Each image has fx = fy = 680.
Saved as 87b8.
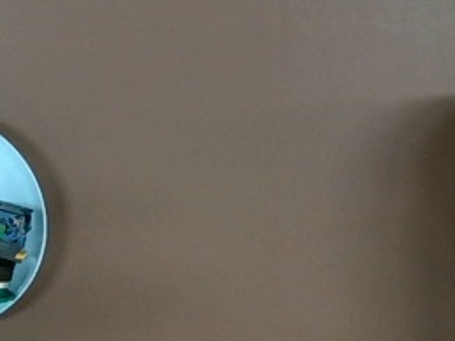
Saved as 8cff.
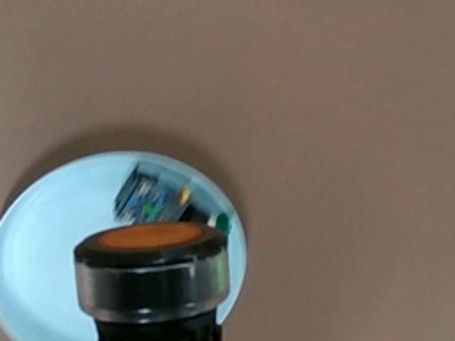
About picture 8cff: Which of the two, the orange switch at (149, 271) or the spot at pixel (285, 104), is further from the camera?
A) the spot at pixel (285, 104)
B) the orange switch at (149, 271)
A
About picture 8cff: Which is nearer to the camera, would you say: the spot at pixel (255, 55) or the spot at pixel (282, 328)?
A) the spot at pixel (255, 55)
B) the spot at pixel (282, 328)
A
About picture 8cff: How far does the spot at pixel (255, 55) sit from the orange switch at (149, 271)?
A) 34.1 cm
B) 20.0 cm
A
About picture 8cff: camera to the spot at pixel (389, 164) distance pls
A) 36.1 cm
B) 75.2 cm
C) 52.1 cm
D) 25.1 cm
C
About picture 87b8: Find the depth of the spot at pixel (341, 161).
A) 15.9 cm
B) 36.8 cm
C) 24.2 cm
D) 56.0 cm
D
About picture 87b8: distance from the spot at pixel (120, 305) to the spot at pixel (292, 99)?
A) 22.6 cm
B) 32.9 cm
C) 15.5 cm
A
